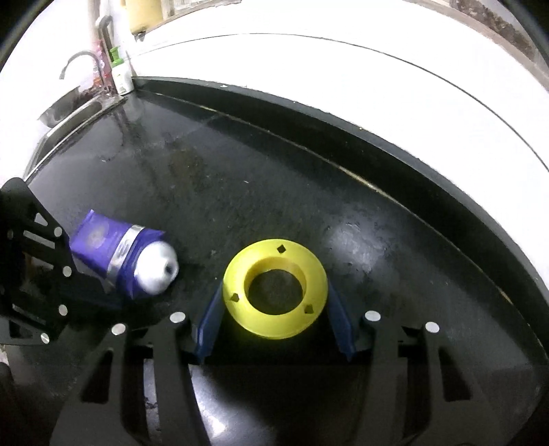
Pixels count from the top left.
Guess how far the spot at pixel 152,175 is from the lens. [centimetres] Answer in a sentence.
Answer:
Relative to the camera, the spot at pixel 152,175 sits at a depth of 18.5 cm.
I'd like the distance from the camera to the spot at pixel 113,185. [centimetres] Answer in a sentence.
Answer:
From the viewpoint of this photo, the spot at pixel 113,185 is 18.2 cm away.
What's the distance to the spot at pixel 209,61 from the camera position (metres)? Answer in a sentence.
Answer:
The spot at pixel 209,61 has a depth from the camera of 0.217 m.
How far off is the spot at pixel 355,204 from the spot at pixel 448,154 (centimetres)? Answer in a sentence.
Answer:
The distance of the spot at pixel 448,154 from the spot at pixel 355,204 is about 9.0 cm.
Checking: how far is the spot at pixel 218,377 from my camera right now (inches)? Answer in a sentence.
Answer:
In camera coordinates, the spot at pixel 218,377 has a depth of 3.6 in.
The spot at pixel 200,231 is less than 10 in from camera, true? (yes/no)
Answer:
Yes
